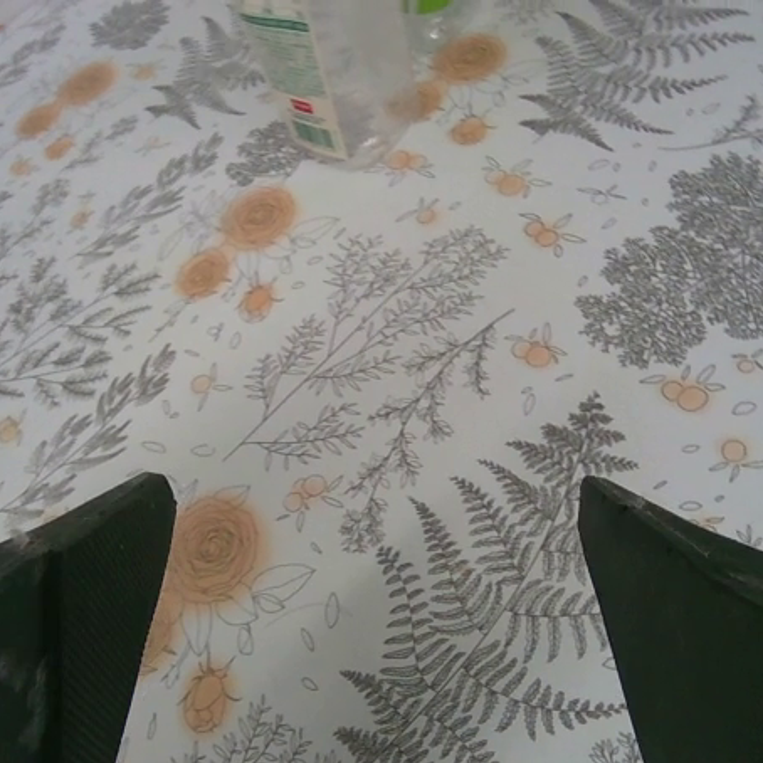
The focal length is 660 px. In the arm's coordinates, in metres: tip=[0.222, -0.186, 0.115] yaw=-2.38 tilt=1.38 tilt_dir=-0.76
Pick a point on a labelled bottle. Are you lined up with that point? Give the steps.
Labelled bottle: at (333, 57)
Going straight down, the gripper lands at: (436, 593)
Gap right in the image: about -0.027 m
Gap up in the image: about 0.215 m
Image right, in the arm's axes = (cos(yaw), sin(yaw)) = (cos(-2.38), sin(-2.38)) = (-0.724, -0.690)
Image up, in the arm's axes = (-sin(yaw), cos(yaw)) = (0.690, -0.724)
Move = gap right * image right + gap up * image up = -0.027 * (-0.724, -0.690) + 0.215 * (0.690, -0.724) = (0.168, -0.137) m
Target = tip + move = (0.222, -0.186) + (0.168, -0.137) = (0.390, -0.323) m
Length of the move = sqrt(0.168^2 + (-0.137)^2) = 0.217 m
Lined up (within 0.02 m)? 0.217 >= 0.02, so no
